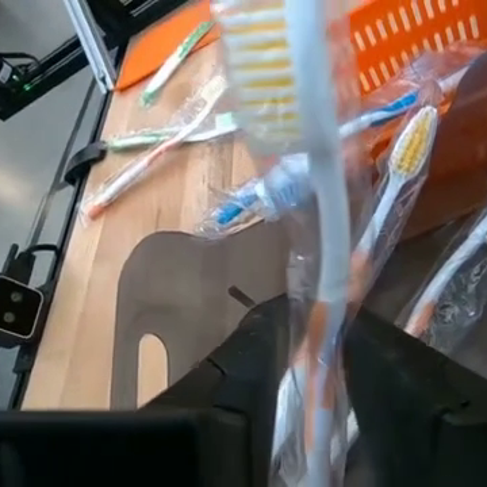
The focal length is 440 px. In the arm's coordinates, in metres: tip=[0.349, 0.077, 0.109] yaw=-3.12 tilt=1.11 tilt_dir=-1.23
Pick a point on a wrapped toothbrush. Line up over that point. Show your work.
Wrapped toothbrush: pixel (329, 206)
Spot straight below the gripper: (426, 425)
Offset right in the picture ≈ 0.018 m (as if seen from straight overhead; perspective puts the point's pixel left of the landing spot)
Offset up in the picture ≈ 0.012 m
Picture right, in the arm's axes = (cos(yaw), sin(yaw)) = (cos(-3.12), sin(-3.12)) = (-1.000, -0.022)
Picture up, in the arm's axes = (-sin(yaw), cos(yaw)) = (0.022, -1.000)
Move = offset right · picture right + offset up · picture up = 0.018 · (-1.000, -0.022) + 0.012 · (0.022, -1.000) = (-0.018, -0.012) m
Target = tip + move = (0.349, 0.077) + (-0.018, -0.012) = (0.331, 0.065) m
Distance to move = √((-0.018)² + (-0.012)²) = 0.022 m
Lined up before moving (within 0.02 m)? 0.022 ≥ 0.02, so no
